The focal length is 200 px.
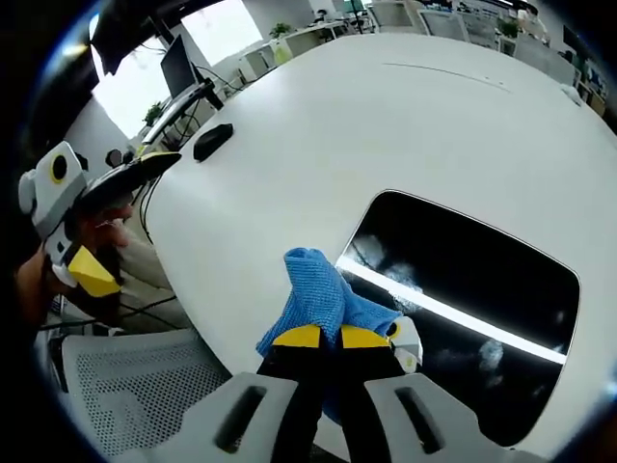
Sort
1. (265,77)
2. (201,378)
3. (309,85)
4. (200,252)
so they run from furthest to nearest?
1. (265,77)
2. (309,85)
3. (200,252)
4. (201,378)

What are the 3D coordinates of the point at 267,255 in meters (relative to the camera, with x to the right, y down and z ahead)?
(-0.047, 0.020, 0.186)

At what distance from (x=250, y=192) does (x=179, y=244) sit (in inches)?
5.52

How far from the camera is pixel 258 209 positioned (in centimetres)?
21.8

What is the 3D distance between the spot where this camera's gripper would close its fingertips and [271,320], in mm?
59

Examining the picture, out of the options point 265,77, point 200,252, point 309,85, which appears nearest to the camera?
point 200,252

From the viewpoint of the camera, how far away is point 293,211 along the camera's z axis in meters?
0.20

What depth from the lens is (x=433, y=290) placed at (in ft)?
0.40

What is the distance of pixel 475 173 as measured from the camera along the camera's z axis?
0.15 m

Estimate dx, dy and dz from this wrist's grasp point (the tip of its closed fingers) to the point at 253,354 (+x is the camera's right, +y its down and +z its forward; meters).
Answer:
(-0.066, 0.048, 0.018)

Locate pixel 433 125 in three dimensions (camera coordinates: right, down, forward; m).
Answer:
(0.146, -0.136, 0.198)

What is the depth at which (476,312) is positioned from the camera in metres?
0.10

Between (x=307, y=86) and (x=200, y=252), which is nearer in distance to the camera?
(x=200, y=252)

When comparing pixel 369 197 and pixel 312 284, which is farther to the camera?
pixel 369 197

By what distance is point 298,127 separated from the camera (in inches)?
10.88

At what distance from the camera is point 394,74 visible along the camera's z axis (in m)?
0.30

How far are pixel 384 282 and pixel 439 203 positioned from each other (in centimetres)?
8.6

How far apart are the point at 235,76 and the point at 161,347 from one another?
467.7 centimetres

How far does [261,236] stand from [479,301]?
7.89 inches

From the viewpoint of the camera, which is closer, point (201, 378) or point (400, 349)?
point (400, 349)

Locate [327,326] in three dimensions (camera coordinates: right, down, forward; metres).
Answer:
(0.005, 0.045, 0.092)

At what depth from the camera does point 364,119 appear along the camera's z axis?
0.783 ft

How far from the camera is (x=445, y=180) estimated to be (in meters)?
0.16

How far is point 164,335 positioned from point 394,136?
333 millimetres

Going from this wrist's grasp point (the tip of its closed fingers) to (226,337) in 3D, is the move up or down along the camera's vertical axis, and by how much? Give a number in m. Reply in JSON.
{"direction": "down", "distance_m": 0.043}

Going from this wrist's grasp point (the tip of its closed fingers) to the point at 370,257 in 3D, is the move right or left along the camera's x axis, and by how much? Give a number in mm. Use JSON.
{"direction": "right", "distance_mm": 29}

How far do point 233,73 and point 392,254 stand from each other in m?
4.67
